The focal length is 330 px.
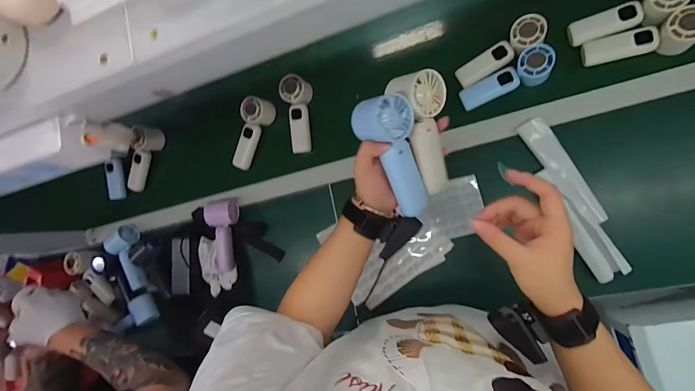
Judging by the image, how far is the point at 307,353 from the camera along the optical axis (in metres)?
0.340

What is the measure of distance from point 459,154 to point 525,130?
0.114 m

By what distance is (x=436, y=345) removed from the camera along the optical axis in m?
0.332

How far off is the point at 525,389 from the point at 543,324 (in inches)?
2.84

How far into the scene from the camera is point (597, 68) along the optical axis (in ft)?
1.796

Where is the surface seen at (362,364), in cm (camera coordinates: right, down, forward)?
(1.4, 15.7, 30.3)

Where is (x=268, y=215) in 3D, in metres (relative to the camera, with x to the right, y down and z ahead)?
(-0.174, 0.044, 0.718)

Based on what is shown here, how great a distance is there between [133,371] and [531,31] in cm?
91.7

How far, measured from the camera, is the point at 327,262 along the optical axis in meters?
0.426

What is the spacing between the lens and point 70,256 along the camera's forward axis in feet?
2.450

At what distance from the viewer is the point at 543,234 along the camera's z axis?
317mm

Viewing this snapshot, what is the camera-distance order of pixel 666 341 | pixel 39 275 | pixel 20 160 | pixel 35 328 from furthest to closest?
1. pixel 39 275
2. pixel 35 328
3. pixel 666 341
4. pixel 20 160

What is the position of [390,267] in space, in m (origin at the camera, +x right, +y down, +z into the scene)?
(0.082, 0.136, 0.617)

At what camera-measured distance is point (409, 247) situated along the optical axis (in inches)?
23.98

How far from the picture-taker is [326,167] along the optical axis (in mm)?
729

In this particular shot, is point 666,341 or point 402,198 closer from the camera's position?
point 402,198

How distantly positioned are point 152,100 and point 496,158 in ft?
1.767

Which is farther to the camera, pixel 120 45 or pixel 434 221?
pixel 434 221

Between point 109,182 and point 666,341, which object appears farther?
point 109,182

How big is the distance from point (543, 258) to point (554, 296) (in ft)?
0.121

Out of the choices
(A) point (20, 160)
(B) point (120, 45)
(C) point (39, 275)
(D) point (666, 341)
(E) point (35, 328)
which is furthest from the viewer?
(C) point (39, 275)

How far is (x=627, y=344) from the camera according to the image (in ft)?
1.729
